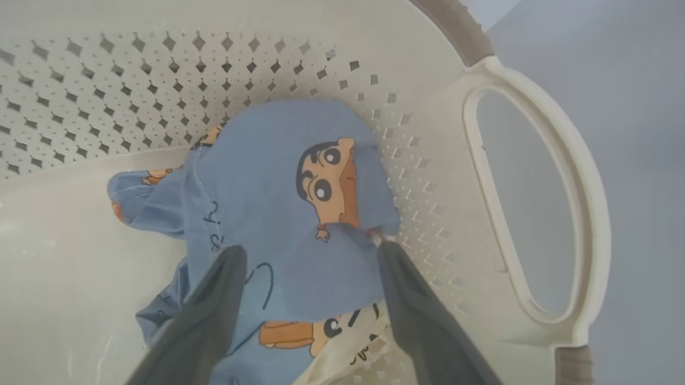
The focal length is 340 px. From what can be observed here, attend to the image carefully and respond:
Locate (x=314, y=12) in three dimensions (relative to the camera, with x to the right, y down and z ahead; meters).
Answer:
(-0.014, -0.088, 0.172)

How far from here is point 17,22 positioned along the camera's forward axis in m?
0.144

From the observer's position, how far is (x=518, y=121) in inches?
13.28

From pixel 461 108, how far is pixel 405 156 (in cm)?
4.2

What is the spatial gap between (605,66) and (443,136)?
0.347 m

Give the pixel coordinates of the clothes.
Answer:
(295, 226)

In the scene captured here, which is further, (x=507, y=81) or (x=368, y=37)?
(x=368, y=37)

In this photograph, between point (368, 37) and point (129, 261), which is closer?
point (368, 37)

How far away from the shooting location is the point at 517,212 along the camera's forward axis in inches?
12.56

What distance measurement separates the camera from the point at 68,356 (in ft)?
0.663

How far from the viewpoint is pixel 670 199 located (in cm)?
38.0

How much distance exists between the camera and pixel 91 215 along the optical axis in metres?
0.223

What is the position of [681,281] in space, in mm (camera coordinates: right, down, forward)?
(352, 92, 359)

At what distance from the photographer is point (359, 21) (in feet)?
0.565

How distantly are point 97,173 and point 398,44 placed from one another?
0.215 metres

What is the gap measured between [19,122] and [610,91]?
52.3 centimetres

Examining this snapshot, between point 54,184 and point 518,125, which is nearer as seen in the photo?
point 54,184

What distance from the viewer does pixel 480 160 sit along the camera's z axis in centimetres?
15.6
